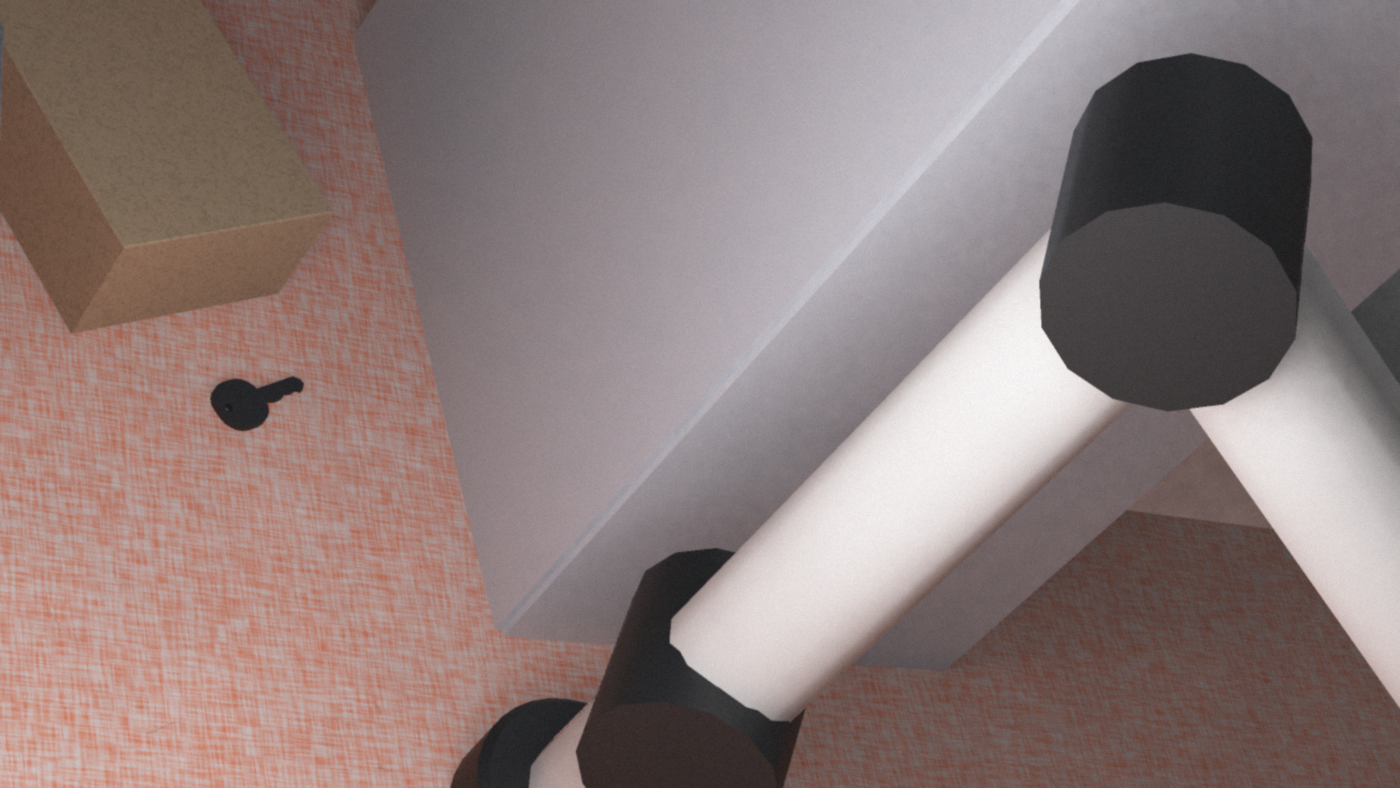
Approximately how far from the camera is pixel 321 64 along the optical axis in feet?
4.505

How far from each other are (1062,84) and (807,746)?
0.423 meters

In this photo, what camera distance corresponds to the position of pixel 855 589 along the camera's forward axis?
96.5cm

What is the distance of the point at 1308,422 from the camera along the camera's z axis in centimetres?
86.4

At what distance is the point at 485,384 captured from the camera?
4.057 ft

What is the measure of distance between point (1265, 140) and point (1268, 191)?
1.05 inches

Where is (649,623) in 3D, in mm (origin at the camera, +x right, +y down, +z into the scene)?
(-20, 92, 1050)

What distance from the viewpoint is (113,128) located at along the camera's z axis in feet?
3.839

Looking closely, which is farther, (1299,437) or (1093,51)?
(1093,51)

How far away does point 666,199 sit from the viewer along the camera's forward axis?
44.34 inches

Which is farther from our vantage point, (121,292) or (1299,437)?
(121,292)

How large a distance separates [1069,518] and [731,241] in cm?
26.3

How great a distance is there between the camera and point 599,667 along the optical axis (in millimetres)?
1223

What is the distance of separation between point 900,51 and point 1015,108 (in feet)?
0.191

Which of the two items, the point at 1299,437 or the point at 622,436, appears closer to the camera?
the point at 1299,437

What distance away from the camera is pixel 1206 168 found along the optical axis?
828mm

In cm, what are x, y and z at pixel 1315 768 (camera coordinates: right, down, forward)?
(34.7, 21.1, 146.9)

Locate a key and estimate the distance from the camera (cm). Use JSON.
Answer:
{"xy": [249, 401], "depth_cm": 120.0}
